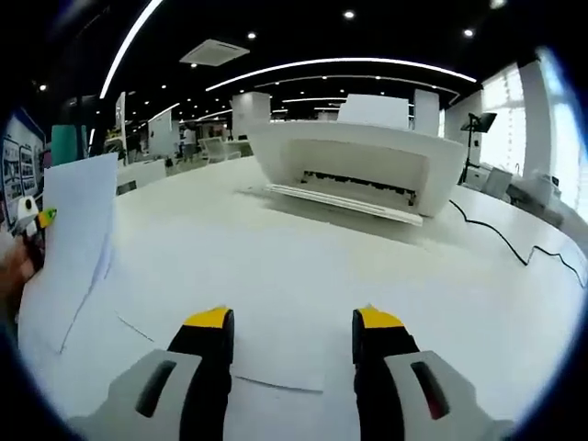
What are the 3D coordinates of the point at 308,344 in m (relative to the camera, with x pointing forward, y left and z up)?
(0.113, -0.010, -0.083)

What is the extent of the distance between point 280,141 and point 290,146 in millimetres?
25

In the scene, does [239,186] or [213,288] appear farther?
[239,186]

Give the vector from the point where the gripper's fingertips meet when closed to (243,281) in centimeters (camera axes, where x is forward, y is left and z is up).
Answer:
(4.3, 5.8, 0.1)

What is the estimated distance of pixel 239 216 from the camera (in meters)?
0.302

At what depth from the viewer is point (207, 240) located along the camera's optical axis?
0.769ft

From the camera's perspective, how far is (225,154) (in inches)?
124.48

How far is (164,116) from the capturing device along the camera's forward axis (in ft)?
5.929

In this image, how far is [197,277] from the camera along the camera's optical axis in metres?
0.170

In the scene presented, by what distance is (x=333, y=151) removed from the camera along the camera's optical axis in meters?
0.337

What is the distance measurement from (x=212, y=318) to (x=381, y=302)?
0.431 feet

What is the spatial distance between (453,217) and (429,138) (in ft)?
0.690

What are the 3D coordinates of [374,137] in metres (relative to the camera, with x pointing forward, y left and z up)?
(0.249, -0.120, 0.128)

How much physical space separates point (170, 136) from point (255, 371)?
264.4 centimetres

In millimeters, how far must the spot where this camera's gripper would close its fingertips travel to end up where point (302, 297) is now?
28

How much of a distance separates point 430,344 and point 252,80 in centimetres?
626.6

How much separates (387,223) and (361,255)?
0.108 metres

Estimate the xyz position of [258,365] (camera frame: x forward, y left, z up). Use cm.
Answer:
(9.7, 2.2, -9.0)

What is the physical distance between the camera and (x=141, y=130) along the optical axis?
395.6 centimetres

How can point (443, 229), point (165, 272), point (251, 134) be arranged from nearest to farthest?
1. point (165, 272)
2. point (443, 229)
3. point (251, 134)

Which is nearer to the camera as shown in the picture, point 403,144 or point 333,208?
point 403,144

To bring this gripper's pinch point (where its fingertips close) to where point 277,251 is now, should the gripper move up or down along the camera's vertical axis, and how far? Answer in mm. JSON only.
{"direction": "up", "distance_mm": 24}

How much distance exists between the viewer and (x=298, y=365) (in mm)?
98

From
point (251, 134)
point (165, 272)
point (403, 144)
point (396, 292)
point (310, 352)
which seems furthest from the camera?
point (251, 134)

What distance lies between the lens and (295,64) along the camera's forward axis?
125.85 inches

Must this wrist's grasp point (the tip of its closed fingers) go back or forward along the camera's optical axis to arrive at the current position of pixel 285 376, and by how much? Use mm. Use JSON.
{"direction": "back", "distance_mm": 37}

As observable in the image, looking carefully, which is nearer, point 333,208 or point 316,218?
point 316,218
